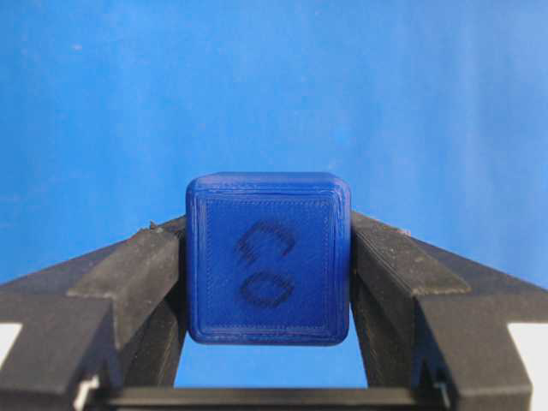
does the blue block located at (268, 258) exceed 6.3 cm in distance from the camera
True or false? True.
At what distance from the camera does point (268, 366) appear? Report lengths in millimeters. 376 mm.
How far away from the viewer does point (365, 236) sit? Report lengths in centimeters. 13.1 cm.
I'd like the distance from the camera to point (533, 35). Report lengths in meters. 0.355 m.
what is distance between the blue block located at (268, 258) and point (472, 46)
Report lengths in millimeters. 288 mm.
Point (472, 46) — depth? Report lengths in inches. 14.0 in.
